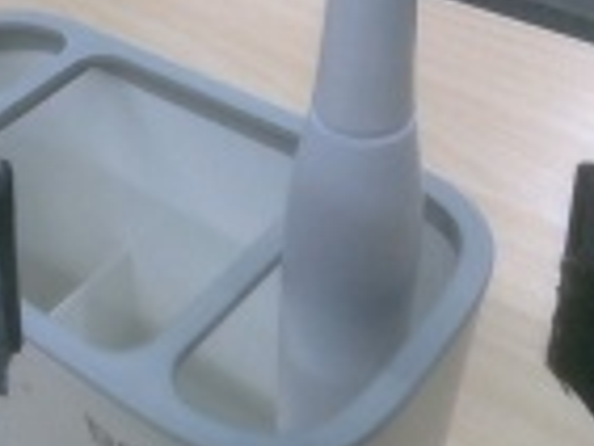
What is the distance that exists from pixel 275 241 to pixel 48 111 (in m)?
0.081

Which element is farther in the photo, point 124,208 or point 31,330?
point 124,208

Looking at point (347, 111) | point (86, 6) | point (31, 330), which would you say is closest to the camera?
point (347, 111)

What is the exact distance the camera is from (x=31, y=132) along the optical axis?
221 mm

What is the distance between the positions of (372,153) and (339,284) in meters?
0.027

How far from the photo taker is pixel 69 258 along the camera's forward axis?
0.904 feet

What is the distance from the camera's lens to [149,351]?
6.09 inches

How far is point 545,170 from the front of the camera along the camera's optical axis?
0.363m

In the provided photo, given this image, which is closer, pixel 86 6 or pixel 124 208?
pixel 124 208

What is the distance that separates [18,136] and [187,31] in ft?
0.745

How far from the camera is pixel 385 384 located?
152 mm

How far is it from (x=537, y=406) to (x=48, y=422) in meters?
0.161

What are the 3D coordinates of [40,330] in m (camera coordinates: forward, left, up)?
(0.157, 0.045, -0.019)

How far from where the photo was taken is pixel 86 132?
0.788 feet

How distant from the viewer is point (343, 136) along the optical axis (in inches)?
5.46

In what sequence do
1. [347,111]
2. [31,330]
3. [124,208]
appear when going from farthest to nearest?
[124,208]
[31,330]
[347,111]

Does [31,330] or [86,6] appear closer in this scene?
[31,330]

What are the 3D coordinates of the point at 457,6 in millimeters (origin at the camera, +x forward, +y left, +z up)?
(451, -77, 106)

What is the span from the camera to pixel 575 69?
414 mm

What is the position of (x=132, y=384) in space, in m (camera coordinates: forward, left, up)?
(0.150, 0.027, -0.026)

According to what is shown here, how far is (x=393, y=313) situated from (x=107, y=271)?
0.135 metres

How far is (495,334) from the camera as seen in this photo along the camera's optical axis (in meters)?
0.305
